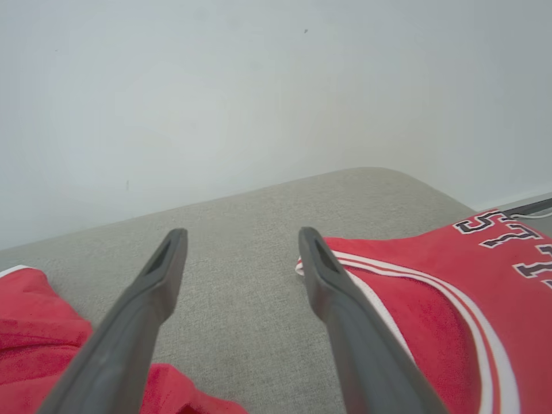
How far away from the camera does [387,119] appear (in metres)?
0.568

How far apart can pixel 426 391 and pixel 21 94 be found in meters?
0.586

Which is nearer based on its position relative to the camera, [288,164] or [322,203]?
[322,203]

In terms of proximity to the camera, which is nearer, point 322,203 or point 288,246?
point 288,246

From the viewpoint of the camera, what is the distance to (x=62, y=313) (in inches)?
7.65

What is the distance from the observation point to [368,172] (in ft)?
1.409

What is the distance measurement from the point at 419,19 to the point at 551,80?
37.3cm

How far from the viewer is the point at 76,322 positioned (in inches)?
6.99

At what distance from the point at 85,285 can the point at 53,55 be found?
0.365 m

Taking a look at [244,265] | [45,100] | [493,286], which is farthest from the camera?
[45,100]

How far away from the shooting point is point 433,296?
18.4cm

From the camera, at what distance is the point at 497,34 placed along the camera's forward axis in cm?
54.6

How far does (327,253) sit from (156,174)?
1.576 feet

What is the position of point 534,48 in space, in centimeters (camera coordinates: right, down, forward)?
(52.1, -31.9, 58.0)

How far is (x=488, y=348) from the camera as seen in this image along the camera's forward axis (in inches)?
6.02

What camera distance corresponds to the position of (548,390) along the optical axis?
13.4 centimetres

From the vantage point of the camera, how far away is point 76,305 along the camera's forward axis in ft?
0.765

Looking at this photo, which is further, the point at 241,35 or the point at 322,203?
the point at 241,35

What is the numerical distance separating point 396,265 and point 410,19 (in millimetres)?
482

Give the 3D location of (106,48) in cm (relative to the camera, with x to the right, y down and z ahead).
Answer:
(-25.7, -24.2, 40.2)

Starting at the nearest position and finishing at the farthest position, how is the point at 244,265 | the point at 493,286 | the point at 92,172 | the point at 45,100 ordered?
the point at 493,286 < the point at 244,265 < the point at 45,100 < the point at 92,172

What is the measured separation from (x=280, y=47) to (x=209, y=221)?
319mm

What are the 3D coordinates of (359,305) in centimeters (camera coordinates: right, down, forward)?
(2.2, 2.6, 7.7)
